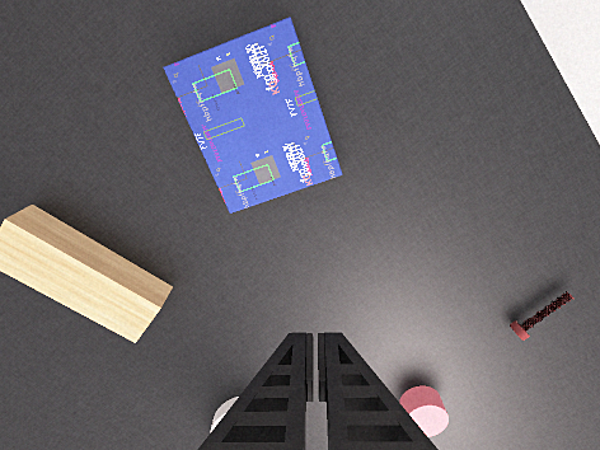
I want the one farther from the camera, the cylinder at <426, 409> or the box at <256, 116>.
The cylinder
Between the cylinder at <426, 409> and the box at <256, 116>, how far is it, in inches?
~13.3 inches
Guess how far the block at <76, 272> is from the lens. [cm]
~34.0 centimetres
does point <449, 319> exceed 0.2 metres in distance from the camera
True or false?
True
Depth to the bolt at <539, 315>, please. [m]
~0.386 metres
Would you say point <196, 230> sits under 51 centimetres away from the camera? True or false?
True
